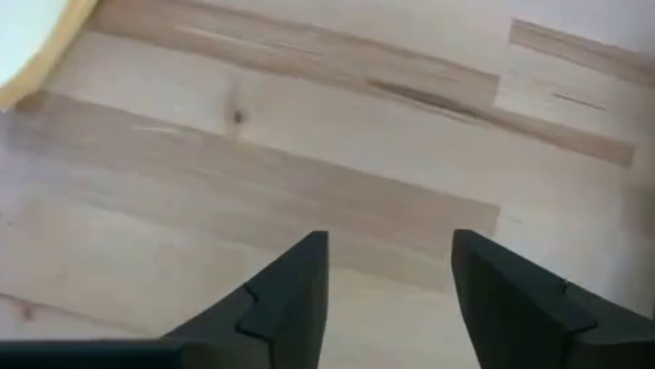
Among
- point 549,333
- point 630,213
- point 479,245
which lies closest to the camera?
point 549,333

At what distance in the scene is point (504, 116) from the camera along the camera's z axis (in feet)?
0.629

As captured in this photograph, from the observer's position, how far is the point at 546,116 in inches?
7.54

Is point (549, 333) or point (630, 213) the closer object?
point (549, 333)

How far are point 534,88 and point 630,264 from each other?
9.4cm

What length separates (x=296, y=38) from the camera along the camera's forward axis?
0.636ft

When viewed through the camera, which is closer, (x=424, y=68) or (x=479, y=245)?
(x=479, y=245)

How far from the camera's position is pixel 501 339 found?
7.9 cm

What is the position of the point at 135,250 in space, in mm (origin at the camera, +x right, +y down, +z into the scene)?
(-83, 29, 190)

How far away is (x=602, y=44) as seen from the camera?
0.193 m

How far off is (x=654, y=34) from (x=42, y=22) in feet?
0.906

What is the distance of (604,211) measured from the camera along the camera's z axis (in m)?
0.189

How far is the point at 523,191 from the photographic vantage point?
7.49 inches

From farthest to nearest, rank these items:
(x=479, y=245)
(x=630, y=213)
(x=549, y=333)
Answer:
1. (x=630, y=213)
2. (x=479, y=245)
3. (x=549, y=333)

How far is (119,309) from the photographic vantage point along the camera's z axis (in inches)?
7.46

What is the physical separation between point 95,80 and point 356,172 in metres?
0.122

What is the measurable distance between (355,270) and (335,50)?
10.0 cm

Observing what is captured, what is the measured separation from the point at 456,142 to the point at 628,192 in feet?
0.282

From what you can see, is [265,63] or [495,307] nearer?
[495,307]

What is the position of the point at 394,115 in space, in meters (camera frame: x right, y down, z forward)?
(0.031, -0.031, 0.192)

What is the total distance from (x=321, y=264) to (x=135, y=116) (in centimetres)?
14.2

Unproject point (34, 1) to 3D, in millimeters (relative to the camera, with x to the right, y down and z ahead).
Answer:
(-122, -77, 186)

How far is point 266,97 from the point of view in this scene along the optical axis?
0.633 feet
